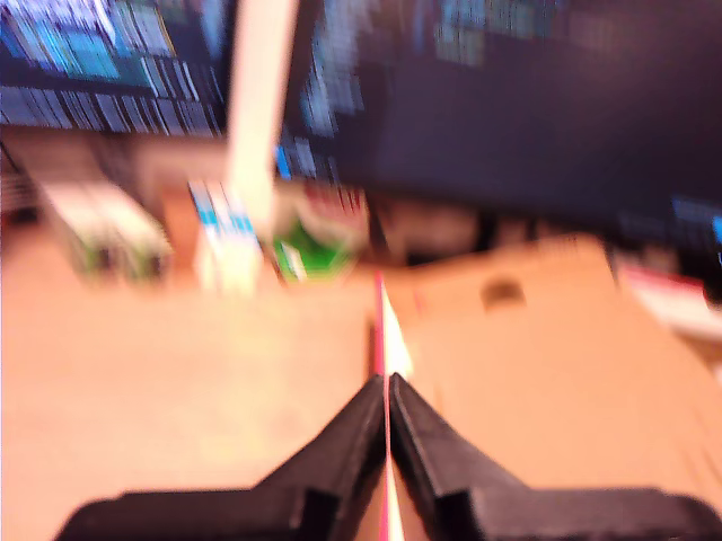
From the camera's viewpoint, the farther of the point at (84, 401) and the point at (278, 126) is the point at (278, 126).
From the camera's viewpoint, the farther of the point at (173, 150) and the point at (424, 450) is the point at (173, 150).
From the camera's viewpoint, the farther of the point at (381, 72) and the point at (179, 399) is the point at (381, 72).
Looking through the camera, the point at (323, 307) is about 21in away.
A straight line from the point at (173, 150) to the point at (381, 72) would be 10in long.
